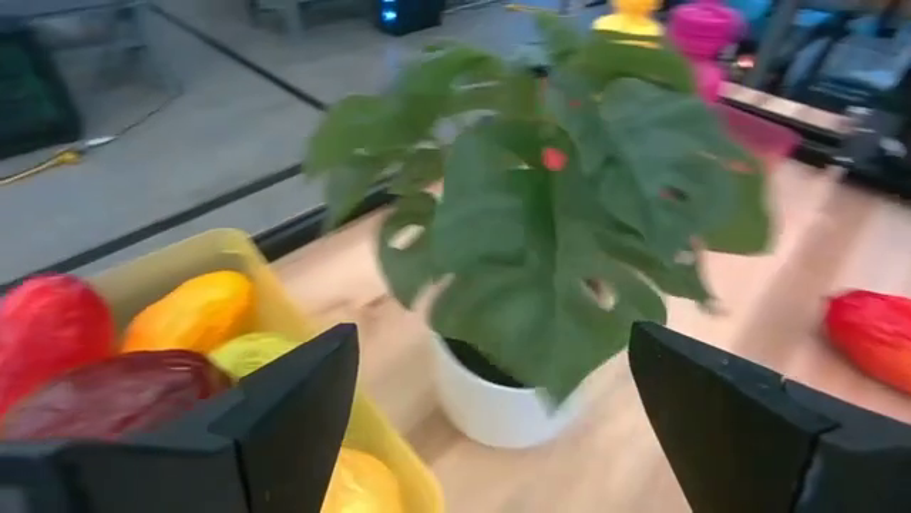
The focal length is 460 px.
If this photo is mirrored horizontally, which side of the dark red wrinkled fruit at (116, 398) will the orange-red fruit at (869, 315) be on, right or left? Left.
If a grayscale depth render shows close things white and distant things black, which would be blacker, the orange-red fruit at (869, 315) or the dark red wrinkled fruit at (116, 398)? The orange-red fruit.
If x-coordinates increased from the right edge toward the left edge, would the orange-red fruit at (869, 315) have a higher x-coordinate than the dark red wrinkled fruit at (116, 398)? No.
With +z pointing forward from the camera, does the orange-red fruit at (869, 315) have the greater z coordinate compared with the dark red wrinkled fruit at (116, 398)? Yes.
